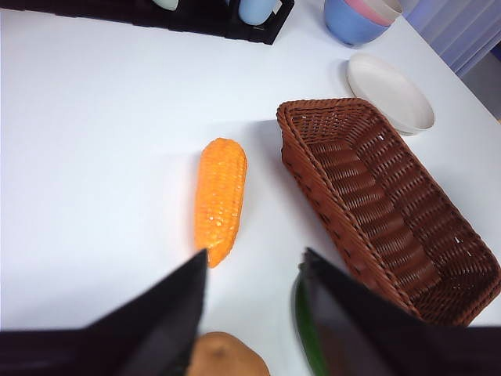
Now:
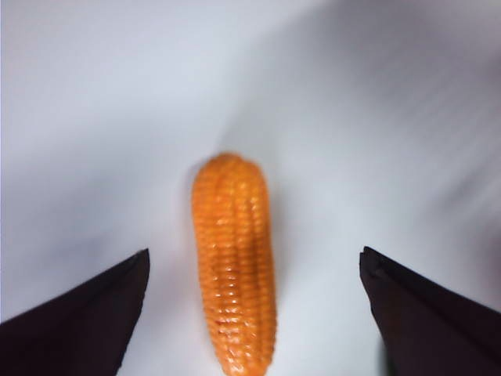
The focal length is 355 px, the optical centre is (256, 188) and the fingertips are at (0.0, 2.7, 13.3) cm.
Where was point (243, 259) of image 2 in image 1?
[229, 184]
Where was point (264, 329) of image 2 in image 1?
[233, 224]
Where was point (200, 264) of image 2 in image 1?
[200, 185]
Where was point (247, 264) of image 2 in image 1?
[231, 187]
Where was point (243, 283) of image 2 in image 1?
[227, 196]
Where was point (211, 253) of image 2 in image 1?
[210, 177]
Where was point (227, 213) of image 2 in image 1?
[225, 160]
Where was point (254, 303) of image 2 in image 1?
[231, 208]
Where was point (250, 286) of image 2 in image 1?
[230, 198]
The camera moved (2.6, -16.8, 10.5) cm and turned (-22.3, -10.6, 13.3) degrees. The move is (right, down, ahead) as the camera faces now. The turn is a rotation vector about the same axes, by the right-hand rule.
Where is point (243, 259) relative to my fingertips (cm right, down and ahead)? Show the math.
In image 1: (229, 184)
Lens distortion: small
With the camera's turn undone = (229, 184) rotated by (22.3, 10.6, -13.3) degrees = (278, 38)
Disparity in y = 38 - 259 = -221 px
Pixels from centre = 38 - 188 = -150 px
Depth = (focal length * move down - pixels from centre * move ahead) / disparity = (355 * (-16.8) - (-150) * 10.5) / (-221) = (-5964 - (-1575)) / (-221) = -4389 / (-221) = 19.9 cm
Right of the camera = (x - centre x) * depth / focal length = (243 - 256) * 19.9 / 355 = -0.7 cm
Down from the camera = (y - centre y) * depth / focal length = (259 - 188) * 19.9 / 355 = 4.0 cm
From the fingertips = (right, down, depth) - fingertips = (-0.7, 4.0, 19.9) - (0.0, 2.7, 13.3) = (-0.7, 1.3, 6.6) cm
Would the fingertips close on that exact spot? no
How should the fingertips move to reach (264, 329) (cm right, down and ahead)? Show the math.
In image 1: (233, 224)
Lens distortion: small
With the camera's turn undone = (233, 224) rotated by (22.3, 10.6, -13.3) degrees = (292, 80)
Disparity in y = 80 - 329 = -249 px
Pixels from centre = 80 - 188 = -108 px
Depth = (focal length * move down - pixels from centre * move ahead) / disparity = (355 * (-16.8) - (-108) * 10.5) / (-249) = (-5964 - (-1134)) / (-249) = -4830 / (-249) = 19.4 cm
Right of the camera = (x - centre x) * depth / focal length = (264 - 256) * 19.4 / 355 = 0.4 cm
Down from the camera = (y - centre y) * depth / focal length = (329 - 188) * 19.4 / 355 = 7.7 cm
From the fingertips = (right, down, depth) - fingertips = (0.4, 7.7, 19.4) - (0.0, 2.7, 13.3) = (0.4, 5.0, 6.1) cm
Would the fingertips close on that exact spot? no
